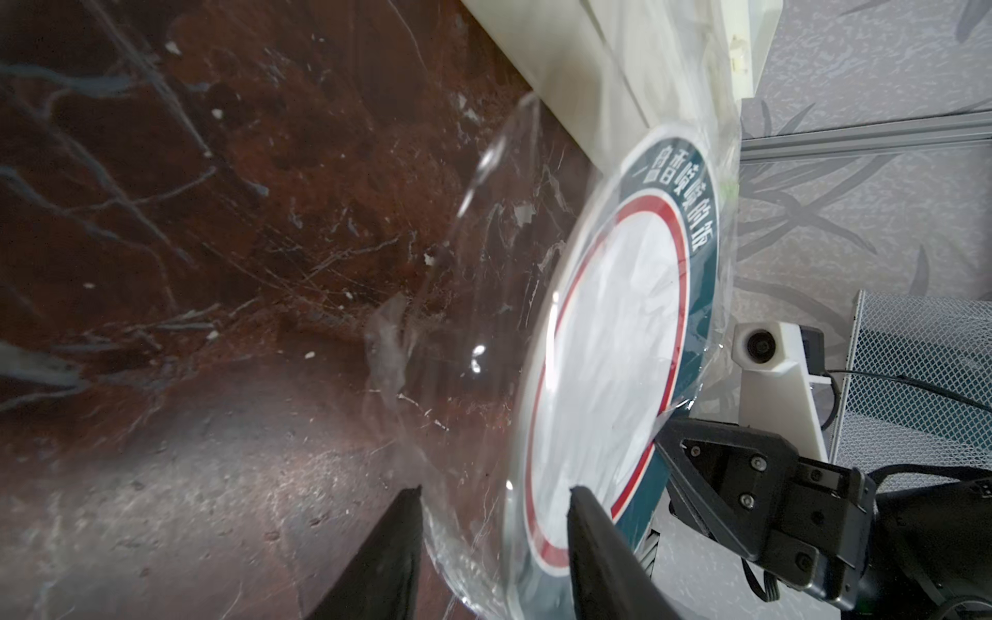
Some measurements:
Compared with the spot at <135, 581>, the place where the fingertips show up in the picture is higher.
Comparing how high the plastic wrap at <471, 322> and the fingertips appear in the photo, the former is higher.
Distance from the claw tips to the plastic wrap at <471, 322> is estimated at 11.0 cm.
